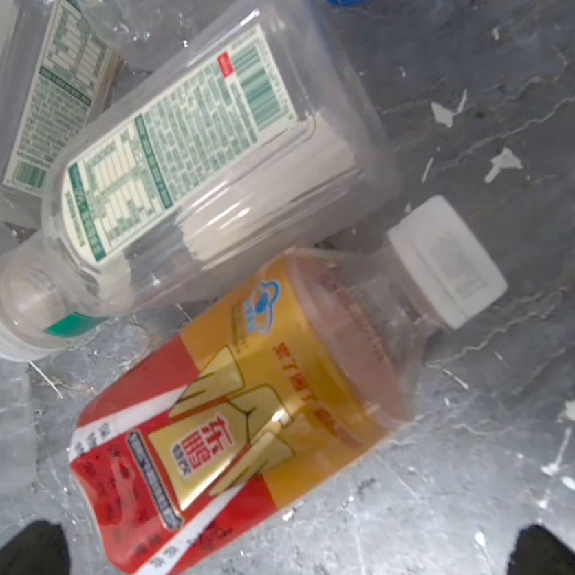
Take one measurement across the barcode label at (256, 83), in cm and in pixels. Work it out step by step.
Real size ~ 1.9 cm
Opposite edges: (244, 48), (270, 123)
Size in pixels = sqrt((270 - 244)**2 + (123 - 48)**2) = 79 px
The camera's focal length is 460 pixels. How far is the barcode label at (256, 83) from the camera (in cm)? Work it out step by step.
Depth = focal length * real size / size in pixels = 460 * 1.9 / 79 = 11.1 cm
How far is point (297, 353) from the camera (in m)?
0.11
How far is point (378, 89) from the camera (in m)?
0.16
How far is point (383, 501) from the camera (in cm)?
15.9
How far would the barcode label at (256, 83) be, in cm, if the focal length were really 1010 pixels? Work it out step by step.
Depth = focal length * real size / size in pixels = 1010 * 1.9 / 79 = 24.3 cm
